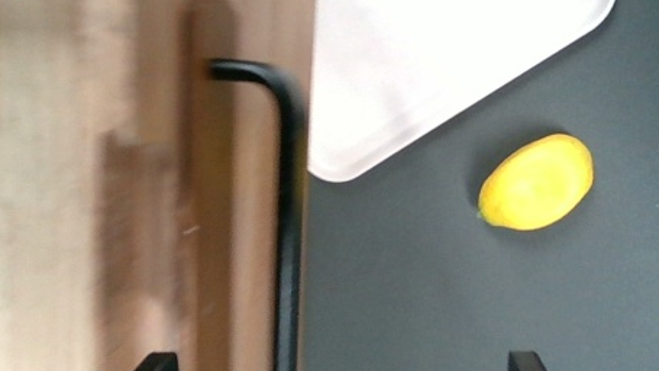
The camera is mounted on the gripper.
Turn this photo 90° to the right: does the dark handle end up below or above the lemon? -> above
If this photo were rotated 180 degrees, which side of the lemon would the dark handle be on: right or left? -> right
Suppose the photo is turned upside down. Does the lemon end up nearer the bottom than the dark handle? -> yes
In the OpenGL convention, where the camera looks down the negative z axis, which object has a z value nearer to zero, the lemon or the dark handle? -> the dark handle
